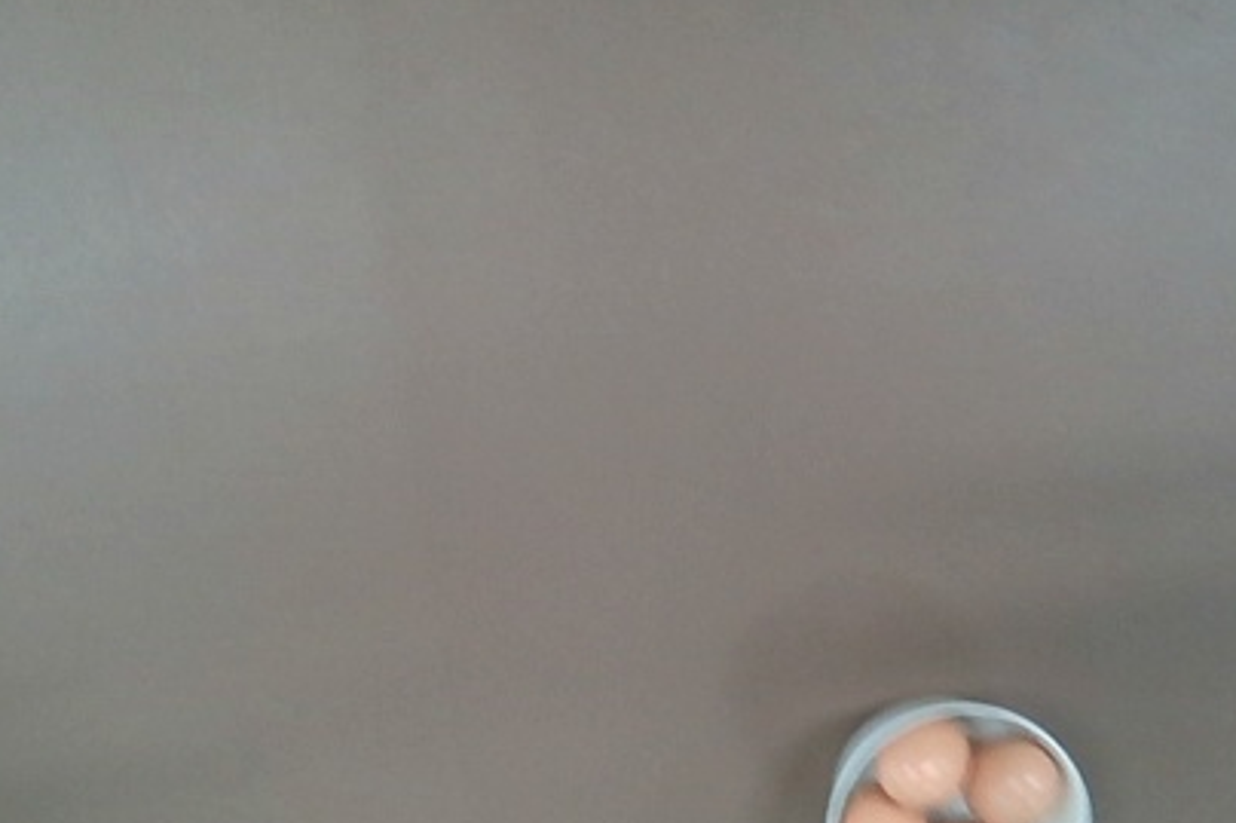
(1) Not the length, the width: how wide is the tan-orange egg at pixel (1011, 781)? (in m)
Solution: I'd put it at 0.043 m.
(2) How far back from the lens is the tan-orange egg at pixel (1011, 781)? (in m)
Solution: Maybe 0.533 m.
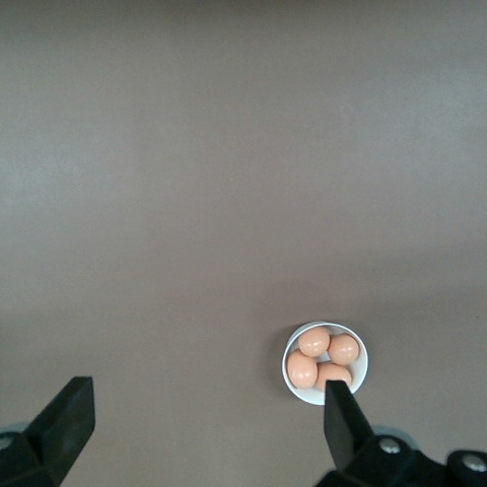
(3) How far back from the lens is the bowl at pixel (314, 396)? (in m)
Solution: Maybe 0.545 m.
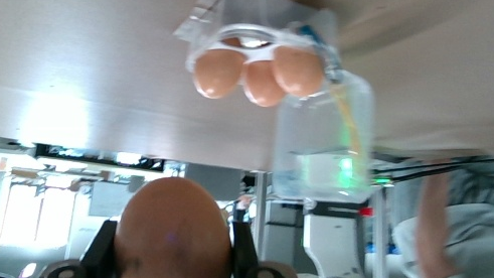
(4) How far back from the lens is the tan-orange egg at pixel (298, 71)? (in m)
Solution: Maybe 0.281 m.
